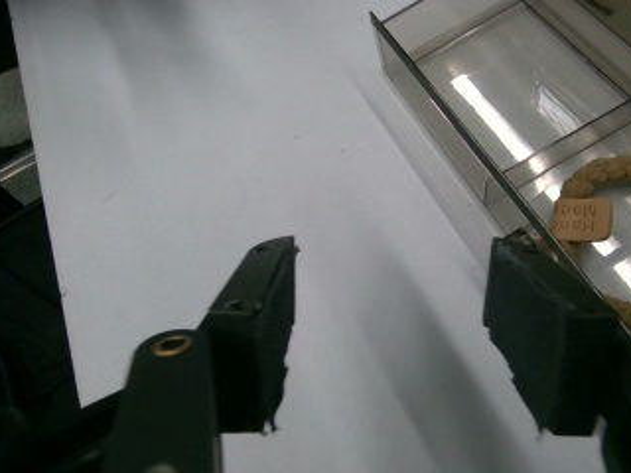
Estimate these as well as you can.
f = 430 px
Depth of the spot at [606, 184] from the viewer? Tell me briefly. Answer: Somewhere near 13 cm.
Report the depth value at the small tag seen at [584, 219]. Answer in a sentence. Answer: I'd estimate 12 cm.
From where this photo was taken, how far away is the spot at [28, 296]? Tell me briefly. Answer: Roughly 30 cm from the viewpoint.
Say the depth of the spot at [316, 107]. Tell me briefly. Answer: Estimated at 19 cm.
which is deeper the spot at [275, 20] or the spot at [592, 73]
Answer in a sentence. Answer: It would be the spot at [275, 20].
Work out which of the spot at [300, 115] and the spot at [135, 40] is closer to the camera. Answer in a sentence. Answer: That would be the spot at [300, 115].
